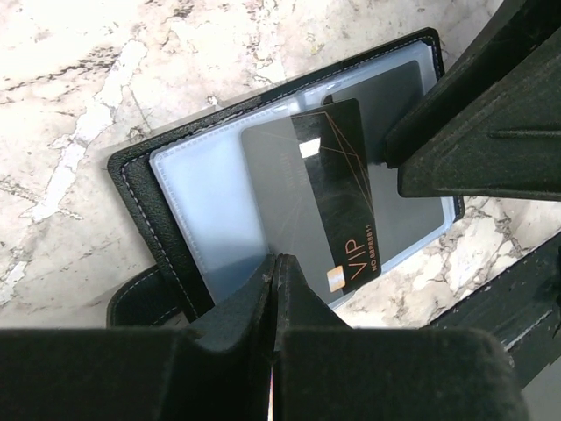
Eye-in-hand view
The estimated depth of pixel (335, 153) from the camera is 15.8 centimeters.
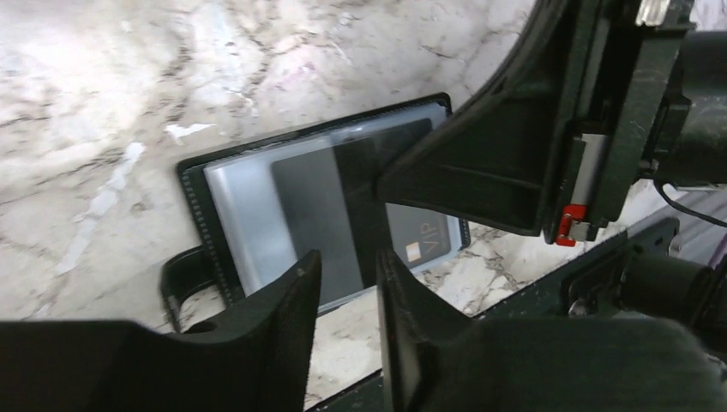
The estimated depth of pixel (194, 172) from the camera is 16.7 centimeters.
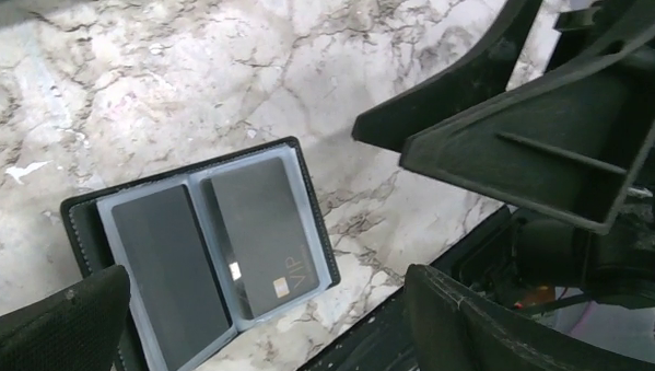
The estimated depth of pixel (300, 177) from the camera is 30.4 centimeters.
